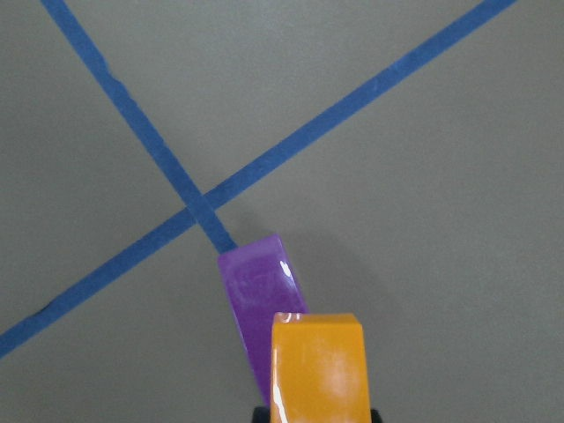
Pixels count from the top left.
Operator: Which one is less deep in the scene, the orange trapezoid located at (317, 365) or the purple brick located at (260, 282)?
A) the purple brick B) the orange trapezoid
Robot: B
Operator: I'm checking: the surface at (3, 309) further than 0.3 meters from the camera?
A) No B) Yes
Robot: A
Operator: Work out how far the surface at (470, 149) is from the camera's viewpoint.
A) 0.824 meters B) 0.329 meters C) 0.208 meters D) 0.520 meters
Robot: C
Operator: Taking depth into account, what's the distance between the orange trapezoid located at (317, 365) and the surface at (61, 350)?
A) 0.146 meters B) 0.515 meters C) 0.275 meters
Robot: A
